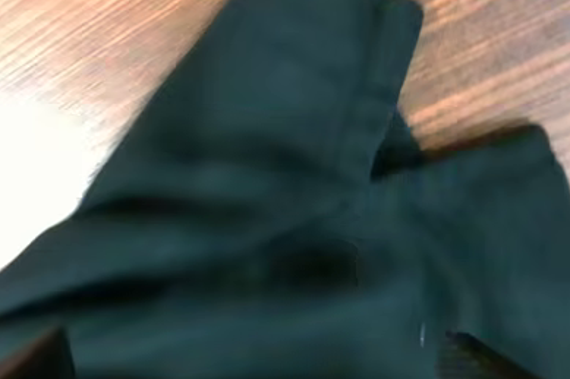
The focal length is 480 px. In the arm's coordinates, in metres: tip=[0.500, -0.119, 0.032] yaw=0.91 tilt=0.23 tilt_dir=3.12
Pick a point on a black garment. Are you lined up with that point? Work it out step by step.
Black garment: at (274, 253)
Going straight down, the gripper lands at: (285, 269)
Error right in the image ~ -0.003 m
Error up in the image ~ 0.005 m
Image right, in the arm's axes = (cos(yaw), sin(yaw)) = (cos(0.91), sin(0.91)) = (0.614, 0.790)
Image up, in the arm's axes = (-sin(yaw), cos(yaw)) = (-0.790, 0.614)
Move = error right * image right + error up * image up = -0.003 * (0.614, 0.790) + 0.005 * (-0.790, 0.614) = (-0.006, 0.001) m
Target = tip + move = (0.500, -0.119) + (-0.006, 0.001) = (0.494, -0.118) m
Distance to move = sqrt((-0.006)**2 + 0.001**2) = 0.006 m
Lined up (within 0.02 m)? 0.006 < 0.02, so yes
